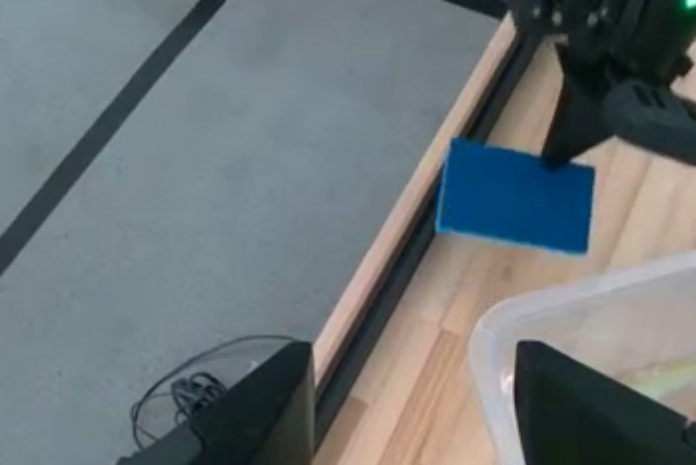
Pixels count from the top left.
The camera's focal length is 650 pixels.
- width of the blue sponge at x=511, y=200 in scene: 6.3 centimetres
